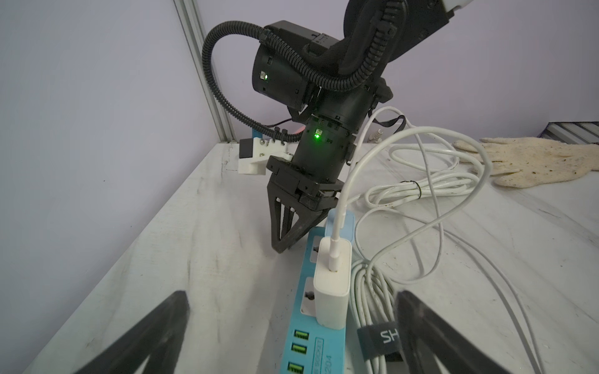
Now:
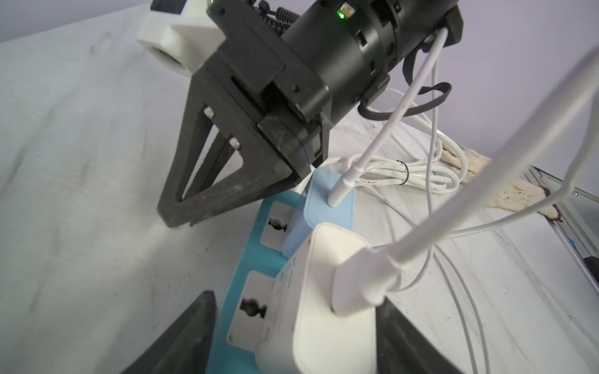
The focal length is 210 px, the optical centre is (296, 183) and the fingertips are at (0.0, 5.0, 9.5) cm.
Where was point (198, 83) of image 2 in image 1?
[270, 189]
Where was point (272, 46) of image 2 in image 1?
[293, 174]
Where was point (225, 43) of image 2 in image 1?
[274, 177]
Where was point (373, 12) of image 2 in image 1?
[329, 128]
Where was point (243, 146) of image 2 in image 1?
[296, 210]
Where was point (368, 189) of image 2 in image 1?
[388, 211]
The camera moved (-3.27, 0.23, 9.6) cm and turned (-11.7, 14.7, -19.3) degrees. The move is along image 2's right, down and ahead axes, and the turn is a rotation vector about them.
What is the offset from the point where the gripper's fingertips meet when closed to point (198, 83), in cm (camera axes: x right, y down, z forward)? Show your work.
Same point in image 1: (270, 189)
Lens distortion: small, but non-square pixels can throw off triangulation
Depth ≈ 11.0 cm
Right of the camera ≈ -5.1 cm
Down from the camera ≈ -4.9 cm
From the fingertips = (right, down, depth) − fingertips = (-5.1, -4.9, 11.0) − (0.0, 5.0, 9.5) = (-5.1, -9.9, 1.5) cm
Between the fingers? no
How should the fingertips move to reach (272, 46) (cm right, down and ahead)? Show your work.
Same point in image 1: (293, 174)
Lens distortion: small, but non-square pixels can throw off triangulation
Depth ≈ 9.3 cm
Right of the camera ≈ -1.0 cm
Down from the camera ≈ -5.7 cm
From the fingertips = (right, down, depth) − fingertips = (-1.0, -5.7, 9.3) − (0.0, 5.0, 9.5) = (-1.0, -10.7, -0.2) cm
Between the fingers? no
